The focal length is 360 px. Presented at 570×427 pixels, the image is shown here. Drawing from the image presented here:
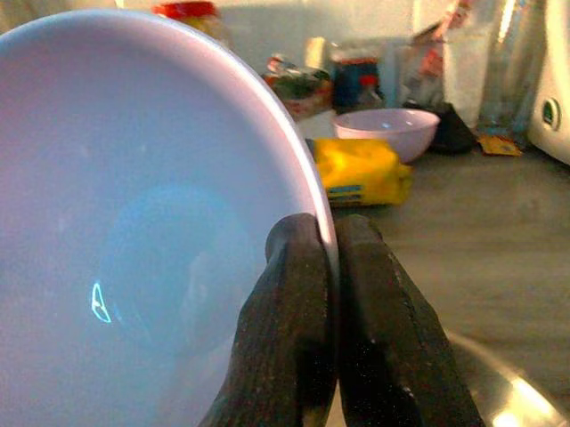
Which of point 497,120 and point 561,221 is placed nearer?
point 561,221

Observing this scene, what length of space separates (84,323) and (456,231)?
0.321 m

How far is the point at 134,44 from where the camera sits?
101mm

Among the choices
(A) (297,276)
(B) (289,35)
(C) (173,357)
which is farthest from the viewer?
(B) (289,35)

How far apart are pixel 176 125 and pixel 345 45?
1.770 ft

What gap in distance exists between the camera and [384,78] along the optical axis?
23.04 inches

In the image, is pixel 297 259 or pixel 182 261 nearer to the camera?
pixel 297 259

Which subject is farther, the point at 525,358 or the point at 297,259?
the point at 525,358

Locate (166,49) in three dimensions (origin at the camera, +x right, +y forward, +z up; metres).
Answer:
(-0.032, 0.098, 0.044)

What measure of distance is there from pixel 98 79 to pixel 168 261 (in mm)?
68

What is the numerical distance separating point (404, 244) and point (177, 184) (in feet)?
0.831

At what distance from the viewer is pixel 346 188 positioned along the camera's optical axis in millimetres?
363

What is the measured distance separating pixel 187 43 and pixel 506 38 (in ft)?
1.953

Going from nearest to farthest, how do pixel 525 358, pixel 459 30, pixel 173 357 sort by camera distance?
pixel 173 357 → pixel 525 358 → pixel 459 30

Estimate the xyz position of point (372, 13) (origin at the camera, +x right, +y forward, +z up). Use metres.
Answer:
(0.145, 0.594, 0.324)

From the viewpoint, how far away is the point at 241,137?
0.109 meters

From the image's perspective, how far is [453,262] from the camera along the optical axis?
30.4 cm

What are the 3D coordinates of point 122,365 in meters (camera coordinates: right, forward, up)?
(-0.062, 0.137, -0.059)

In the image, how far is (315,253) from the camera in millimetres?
73

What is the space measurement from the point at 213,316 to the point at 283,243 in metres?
0.067

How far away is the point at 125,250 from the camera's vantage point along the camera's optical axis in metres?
0.143

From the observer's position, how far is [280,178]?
0.103 m

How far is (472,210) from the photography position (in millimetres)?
383
